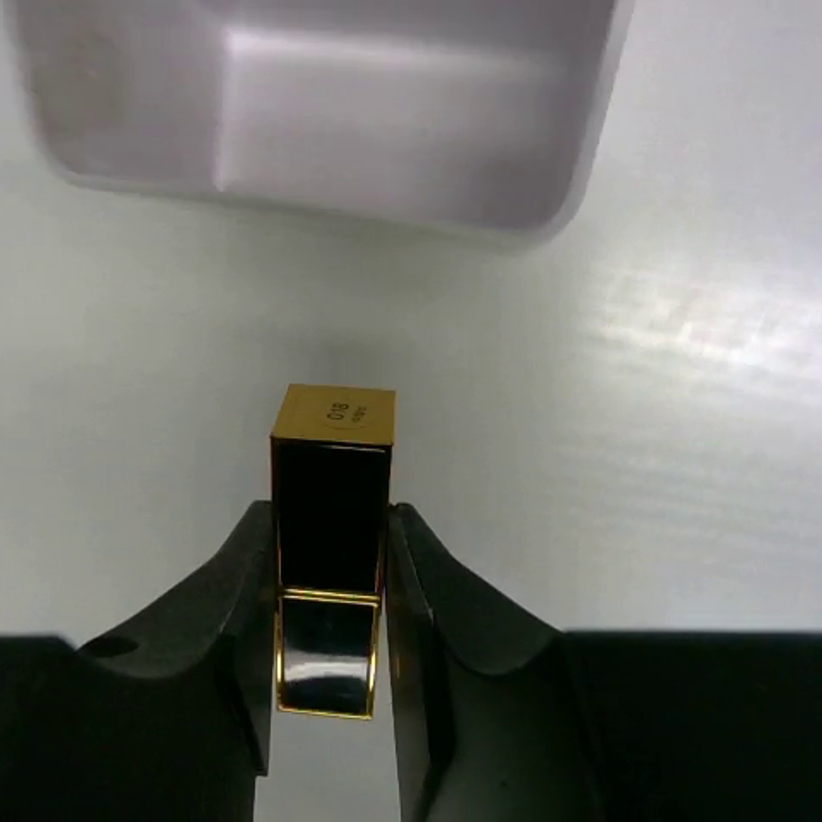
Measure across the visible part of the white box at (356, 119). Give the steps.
True size ≈ 14.9 cm
Endpoints: (33, 119), (603, 119)
Size in pixels = 603 - 33 = 570 px
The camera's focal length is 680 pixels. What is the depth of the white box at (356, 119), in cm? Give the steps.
Depth = focal length · true size / size in pixels = 680 · 14.9 / 570 = 17.8 cm
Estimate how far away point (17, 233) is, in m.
0.193
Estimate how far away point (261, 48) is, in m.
0.164
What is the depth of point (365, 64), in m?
0.159
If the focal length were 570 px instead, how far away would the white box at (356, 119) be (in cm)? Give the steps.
Depth = focal length · true size / size in pixels = 570 · 14.9 / 570 = 14.9 cm
